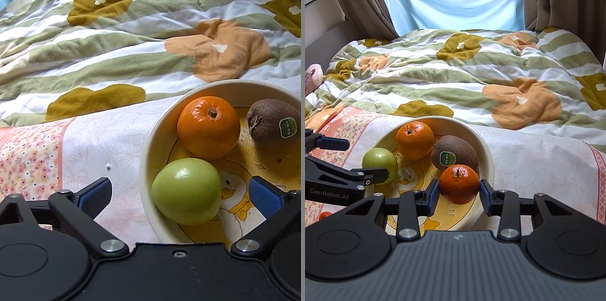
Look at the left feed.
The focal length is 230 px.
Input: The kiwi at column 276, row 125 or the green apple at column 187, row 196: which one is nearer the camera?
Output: Depth-wise, of the kiwi at column 276, row 125 and the green apple at column 187, row 196, the nearer is the green apple.
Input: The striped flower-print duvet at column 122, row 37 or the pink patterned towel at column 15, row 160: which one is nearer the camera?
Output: Depth-wise, of the striped flower-print duvet at column 122, row 37 and the pink patterned towel at column 15, row 160, the nearer is the pink patterned towel.
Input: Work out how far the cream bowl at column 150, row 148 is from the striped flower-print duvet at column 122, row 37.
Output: The real-world distance between the cream bowl at column 150, row 148 and the striped flower-print duvet at column 122, row 37 is approximately 51.3 cm.
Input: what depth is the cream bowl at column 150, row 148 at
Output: The camera's distance to the cream bowl at column 150, row 148 comes out to 19.8 cm.
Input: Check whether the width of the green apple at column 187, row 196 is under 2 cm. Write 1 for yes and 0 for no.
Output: 0
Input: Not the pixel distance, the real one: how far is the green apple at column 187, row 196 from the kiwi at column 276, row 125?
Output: Straight-line distance, the green apple at column 187, row 196 to the kiwi at column 276, row 125: 10.2 cm.
